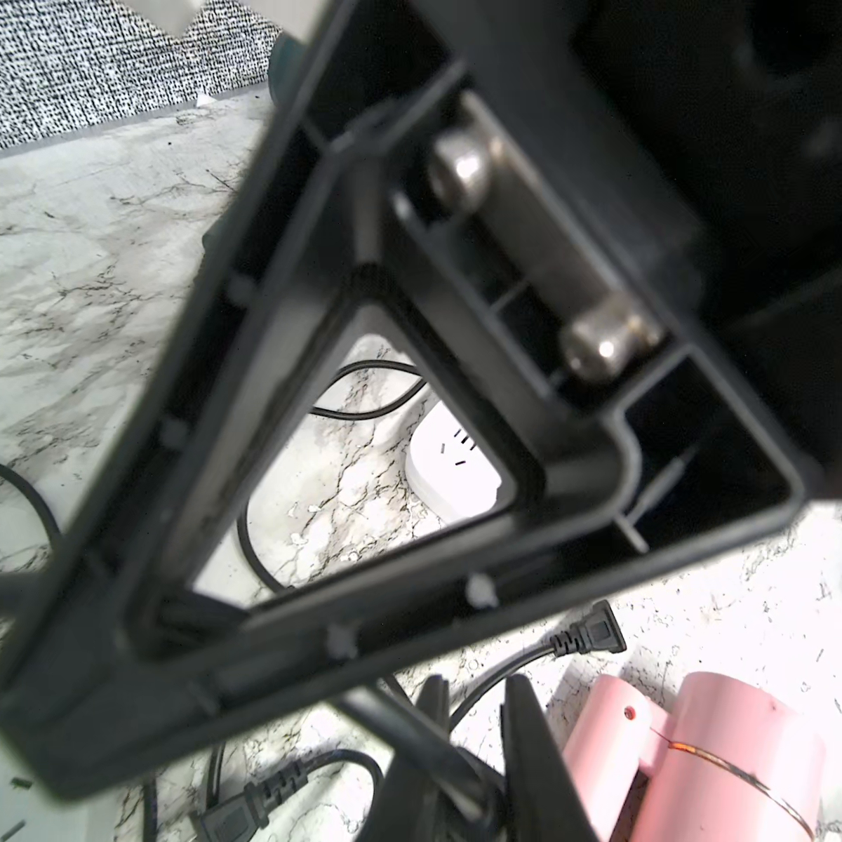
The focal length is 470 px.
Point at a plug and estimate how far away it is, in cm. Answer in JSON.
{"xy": [590, 636], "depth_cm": 26.4}
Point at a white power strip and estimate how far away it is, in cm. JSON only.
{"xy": [450, 471], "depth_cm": 27.2}
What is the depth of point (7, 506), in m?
0.236
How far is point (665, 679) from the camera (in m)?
0.277
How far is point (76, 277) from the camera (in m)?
0.306
